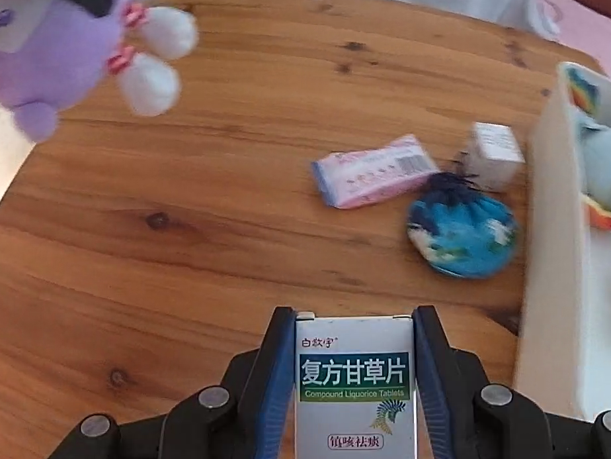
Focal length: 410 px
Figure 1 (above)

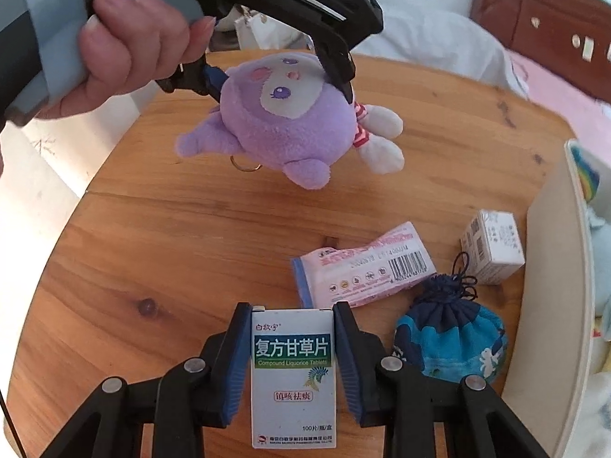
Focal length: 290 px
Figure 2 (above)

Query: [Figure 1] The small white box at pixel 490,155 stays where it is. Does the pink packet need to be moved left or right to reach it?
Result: right
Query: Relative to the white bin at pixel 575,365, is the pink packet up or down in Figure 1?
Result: up
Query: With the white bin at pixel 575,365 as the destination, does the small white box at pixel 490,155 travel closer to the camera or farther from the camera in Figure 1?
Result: closer
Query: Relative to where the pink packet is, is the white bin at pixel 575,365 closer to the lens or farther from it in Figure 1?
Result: closer
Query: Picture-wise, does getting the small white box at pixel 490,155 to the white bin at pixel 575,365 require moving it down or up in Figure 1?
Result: down
